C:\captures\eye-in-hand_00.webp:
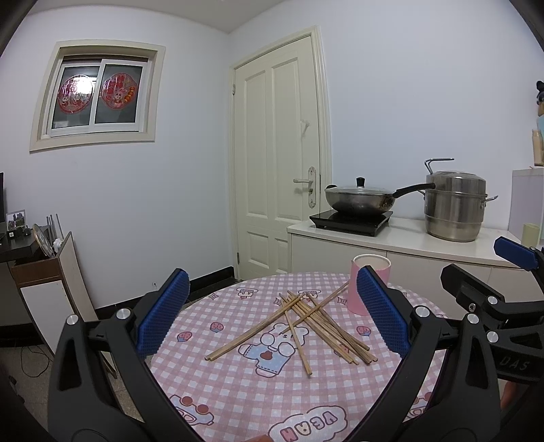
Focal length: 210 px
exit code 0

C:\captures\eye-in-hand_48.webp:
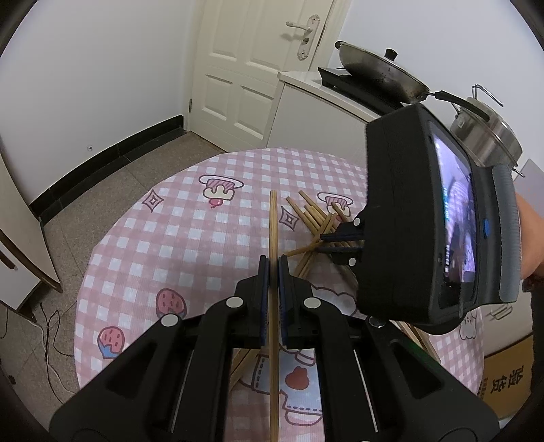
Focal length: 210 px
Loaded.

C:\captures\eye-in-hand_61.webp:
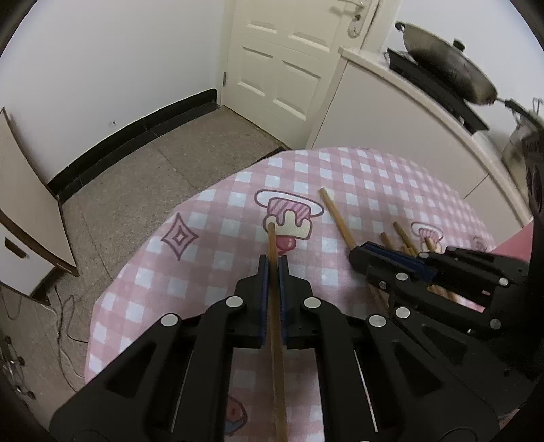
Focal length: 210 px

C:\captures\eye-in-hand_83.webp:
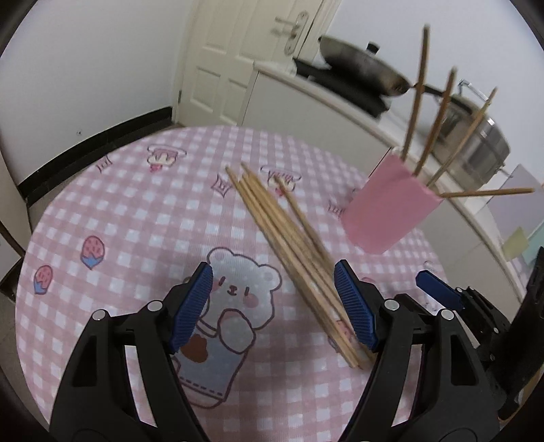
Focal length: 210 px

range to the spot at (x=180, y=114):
1.44 m
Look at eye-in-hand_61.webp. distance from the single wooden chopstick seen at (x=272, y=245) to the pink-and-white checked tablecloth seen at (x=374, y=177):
0.14 m
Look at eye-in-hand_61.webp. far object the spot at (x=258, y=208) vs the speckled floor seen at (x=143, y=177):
the speckled floor seen at (x=143, y=177)
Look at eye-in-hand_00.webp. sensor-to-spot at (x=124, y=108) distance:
1.16 m
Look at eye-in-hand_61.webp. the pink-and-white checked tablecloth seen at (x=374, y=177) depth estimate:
0.20 m
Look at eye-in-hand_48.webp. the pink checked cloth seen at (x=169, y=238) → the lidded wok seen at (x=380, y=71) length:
0.59 m
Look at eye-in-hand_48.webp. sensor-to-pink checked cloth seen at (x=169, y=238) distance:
0.18 m
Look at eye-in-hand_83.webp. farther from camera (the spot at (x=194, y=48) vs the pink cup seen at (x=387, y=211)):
the spot at (x=194, y=48)
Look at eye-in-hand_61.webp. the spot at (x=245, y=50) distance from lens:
1.00 m
